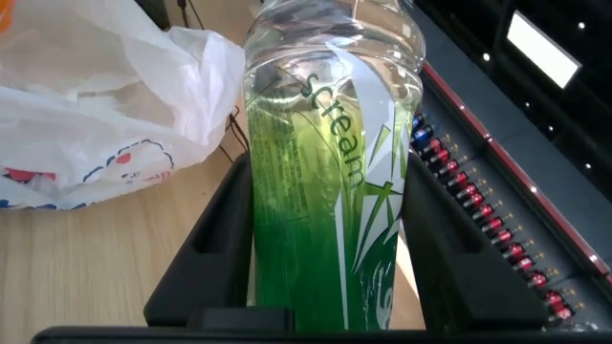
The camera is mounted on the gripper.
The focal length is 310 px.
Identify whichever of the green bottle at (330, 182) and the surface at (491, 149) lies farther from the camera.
the surface at (491, 149)
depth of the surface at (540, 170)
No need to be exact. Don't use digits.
one thousand eight hundred fourteen millimetres
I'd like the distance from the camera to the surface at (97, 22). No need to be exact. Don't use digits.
two hundred ninety-one millimetres
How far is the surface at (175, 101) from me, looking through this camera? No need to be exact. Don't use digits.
three hundred thirty-nine millimetres
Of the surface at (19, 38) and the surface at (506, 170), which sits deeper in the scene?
the surface at (506, 170)
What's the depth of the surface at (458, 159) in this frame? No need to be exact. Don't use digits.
one thousand eight hundred seventy-two millimetres
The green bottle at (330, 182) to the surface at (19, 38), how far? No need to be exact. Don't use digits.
three hundred one millimetres
